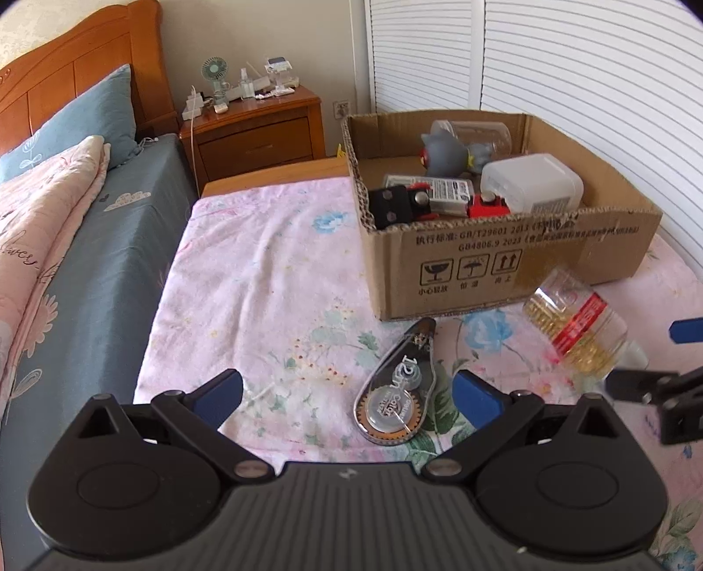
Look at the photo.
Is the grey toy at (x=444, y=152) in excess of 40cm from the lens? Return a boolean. false
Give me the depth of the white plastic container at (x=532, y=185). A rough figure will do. It's about 23cm away.
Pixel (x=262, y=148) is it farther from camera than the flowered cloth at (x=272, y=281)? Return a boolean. true
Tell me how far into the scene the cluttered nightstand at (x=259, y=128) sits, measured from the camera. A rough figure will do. 93cm from the camera.
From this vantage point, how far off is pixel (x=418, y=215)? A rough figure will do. Approximately 22cm.
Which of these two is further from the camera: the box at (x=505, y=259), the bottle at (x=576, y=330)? That would be the box.
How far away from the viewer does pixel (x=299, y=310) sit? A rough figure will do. Roughly 24cm.
